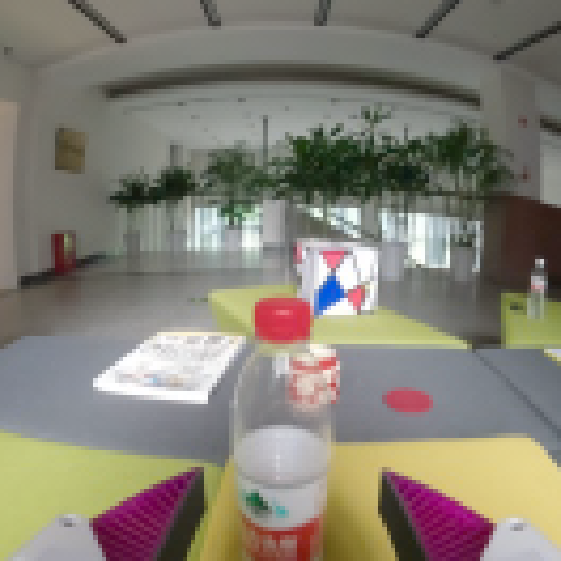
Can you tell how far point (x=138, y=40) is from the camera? 3.64 m
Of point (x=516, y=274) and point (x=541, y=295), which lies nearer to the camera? point (x=541, y=295)
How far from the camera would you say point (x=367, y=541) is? 0.28 m
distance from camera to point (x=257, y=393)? 0.19 m
